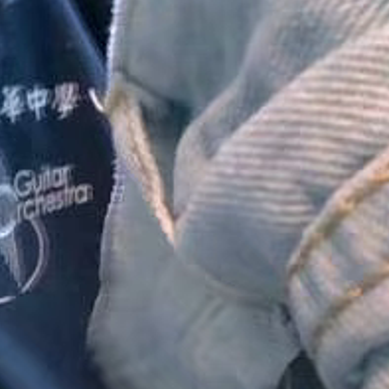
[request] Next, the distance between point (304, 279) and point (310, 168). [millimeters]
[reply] 10 millimeters.
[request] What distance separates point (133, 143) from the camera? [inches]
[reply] 4.6 inches.
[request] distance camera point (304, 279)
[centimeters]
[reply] 6.9 centimeters.
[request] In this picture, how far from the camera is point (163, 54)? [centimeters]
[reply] 11.2 centimeters.
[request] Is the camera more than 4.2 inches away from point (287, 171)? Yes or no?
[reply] No.
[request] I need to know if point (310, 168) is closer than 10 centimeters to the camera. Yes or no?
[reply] Yes.
